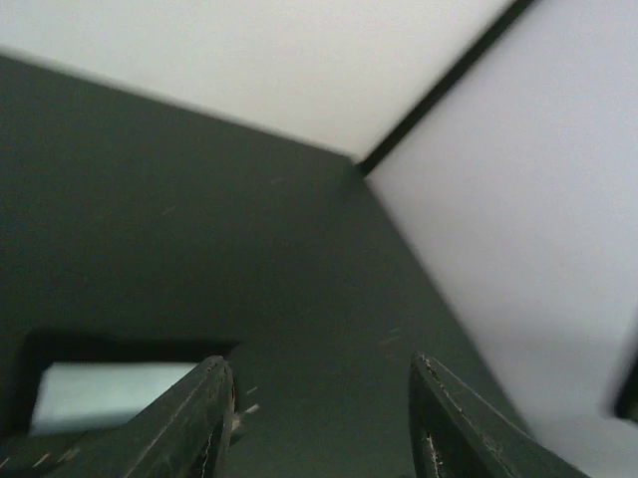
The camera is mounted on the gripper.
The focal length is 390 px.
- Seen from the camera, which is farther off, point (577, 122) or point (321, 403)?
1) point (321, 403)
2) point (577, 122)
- 2
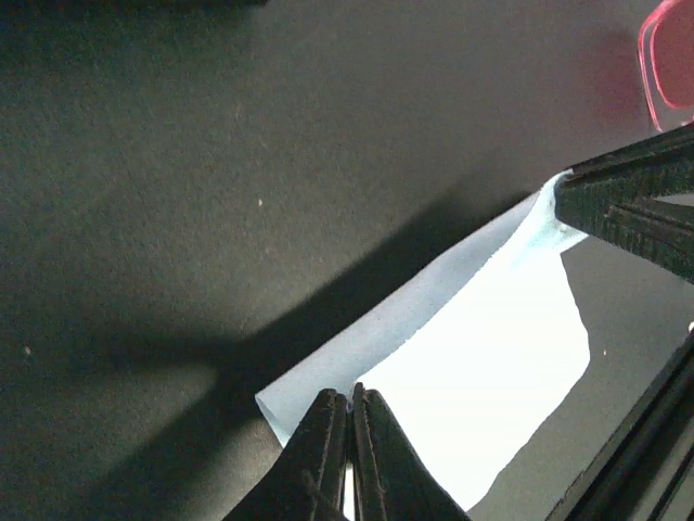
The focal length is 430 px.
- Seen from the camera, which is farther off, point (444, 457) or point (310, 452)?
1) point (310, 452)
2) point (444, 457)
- 2
